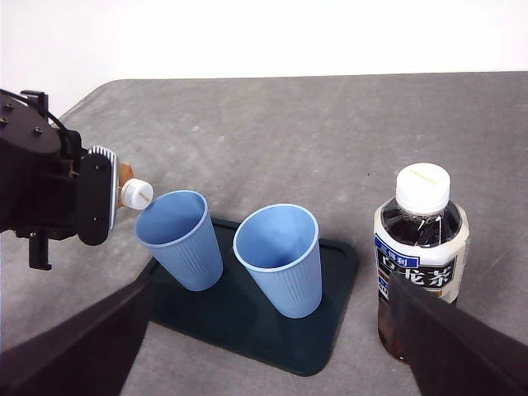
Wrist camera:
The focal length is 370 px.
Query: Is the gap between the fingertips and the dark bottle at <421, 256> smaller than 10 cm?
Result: No.
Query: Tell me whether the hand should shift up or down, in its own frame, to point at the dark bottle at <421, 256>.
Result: Down.
